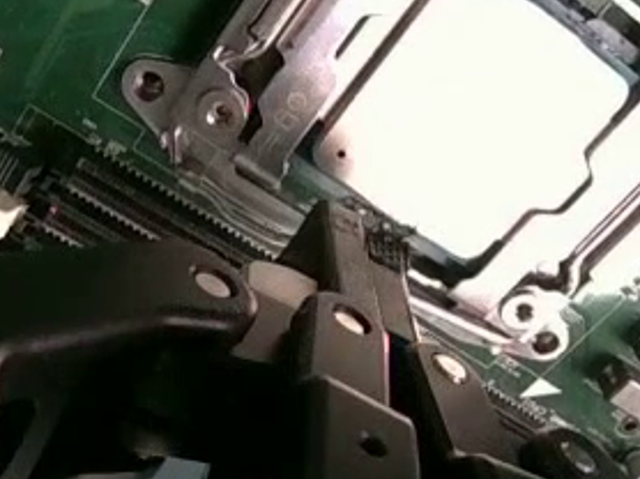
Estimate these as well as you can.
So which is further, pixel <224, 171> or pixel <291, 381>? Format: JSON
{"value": "pixel <224, 171>"}
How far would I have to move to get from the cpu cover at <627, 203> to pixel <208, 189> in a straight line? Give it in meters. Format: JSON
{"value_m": 0.076}
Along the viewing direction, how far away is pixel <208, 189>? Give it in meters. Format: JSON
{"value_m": 0.169}
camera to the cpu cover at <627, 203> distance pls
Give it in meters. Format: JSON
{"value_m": 0.168}
